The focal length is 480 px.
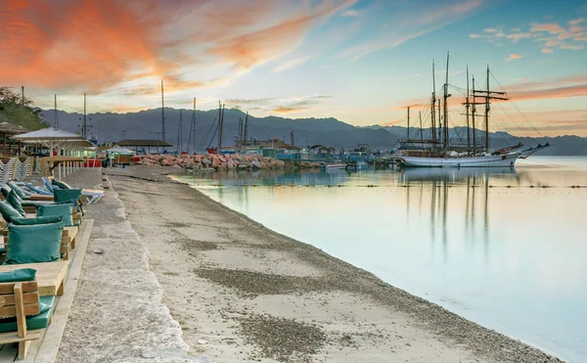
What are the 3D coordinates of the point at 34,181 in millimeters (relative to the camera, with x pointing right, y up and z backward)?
(-11399, 0, -21203)

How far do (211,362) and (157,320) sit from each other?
1060 millimetres

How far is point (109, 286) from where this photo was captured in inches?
261

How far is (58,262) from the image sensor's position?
5621mm

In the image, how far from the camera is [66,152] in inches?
1750

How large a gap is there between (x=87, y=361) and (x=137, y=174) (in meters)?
42.5

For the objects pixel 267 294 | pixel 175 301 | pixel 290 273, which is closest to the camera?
pixel 175 301

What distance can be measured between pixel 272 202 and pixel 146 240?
21733mm

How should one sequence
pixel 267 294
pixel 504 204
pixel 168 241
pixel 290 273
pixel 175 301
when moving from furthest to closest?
1. pixel 504 204
2. pixel 168 241
3. pixel 290 273
4. pixel 267 294
5. pixel 175 301

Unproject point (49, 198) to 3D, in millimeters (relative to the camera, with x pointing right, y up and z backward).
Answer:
(-6521, -444, -12859)

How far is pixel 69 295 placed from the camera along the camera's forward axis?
5523 mm

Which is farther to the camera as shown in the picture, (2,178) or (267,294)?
(2,178)

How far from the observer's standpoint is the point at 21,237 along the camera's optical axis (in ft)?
20.2

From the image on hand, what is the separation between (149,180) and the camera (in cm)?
3919

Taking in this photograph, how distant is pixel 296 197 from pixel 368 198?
5.80 meters

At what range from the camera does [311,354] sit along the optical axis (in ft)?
18.8

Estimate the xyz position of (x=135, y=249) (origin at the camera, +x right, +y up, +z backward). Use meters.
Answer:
(-3.01, -1.28, -9.16)

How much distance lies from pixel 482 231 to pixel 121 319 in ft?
69.6

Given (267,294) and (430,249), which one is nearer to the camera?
(267,294)

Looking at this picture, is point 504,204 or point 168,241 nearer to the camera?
point 168,241

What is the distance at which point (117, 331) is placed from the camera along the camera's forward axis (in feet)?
16.7

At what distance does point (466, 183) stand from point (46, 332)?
5899 cm

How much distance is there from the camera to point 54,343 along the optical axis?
4340 mm
